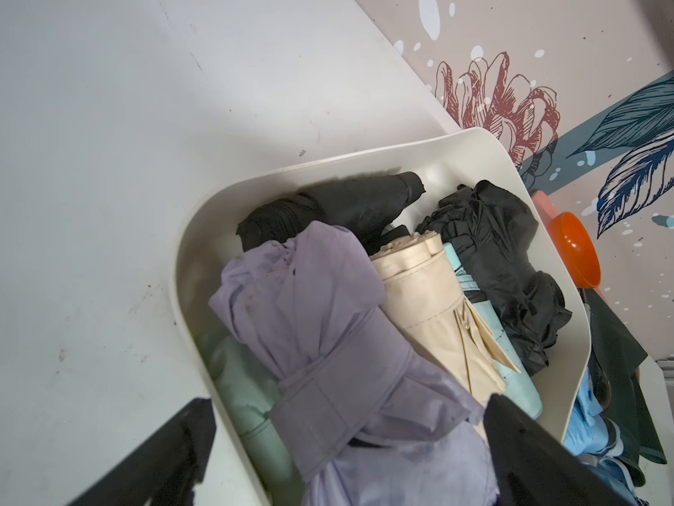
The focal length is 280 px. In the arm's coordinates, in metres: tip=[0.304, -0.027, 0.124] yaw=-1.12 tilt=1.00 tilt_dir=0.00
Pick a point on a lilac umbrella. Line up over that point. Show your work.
Lilac umbrella: pixel (331, 350)
Where the gripper would land: (316, 402)
Offset right in the image ≈ 0.004 m
Offset up in the image ≈ 0.019 m
Image right, in the arm's axes = (cos(yaw), sin(yaw)) = (cos(-1.12), sin(-1.12)) = (0.436, -0.900)
Image up, in the arm's axes = (-sin(yaw), cos(yaw)) = (0.900, 0.436)
Move = offset right × image right + offset up × image up = 0.004 × (0.436, -0.900) + 0.019 × (0.900, 0.436) = (0.019, 0.005) m
Goal = tip + move = (0.304, -0.027) + (0.019, 0.005) = (0.323, -0.022) m
Length of the move = √(0.019² + 0.005²) = 0.01965 m
Lined up before the move (within 0.02 m)? 0.01965 < 0.02, so yes
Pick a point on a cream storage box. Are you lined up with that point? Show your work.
Cream storage box: pixel (196, 227)
Where the gripper would land: (316, 402)
Offset right in the image ≈ -0.053 m
Offset up in the image ≈ 0.068 m
Image right, in the arm's axes = (cos(yaw), sin(yaw)) = (cos(-1.12), sin(-1.12)) = (0.436, -0.900)
Image up, in the arm's axes = (-sin(yaw), cos(yaw)) = (0.900, 0.436)
Move = offset right × image right + offset up × image up = -0.053 × (0.436, -0.900) + 0.068 × (0.900, 0.436) = (0.038, 0.077) m
Goal = tip + move = (0.304, -0.027) + (0.038, 0.077) = (0.342, 0.050) m
Length of the move = √(0.038² + 0.077²) = 0.086 m
Lined up (within 0.02 m)? 0.086 ≥ 0.02, so no
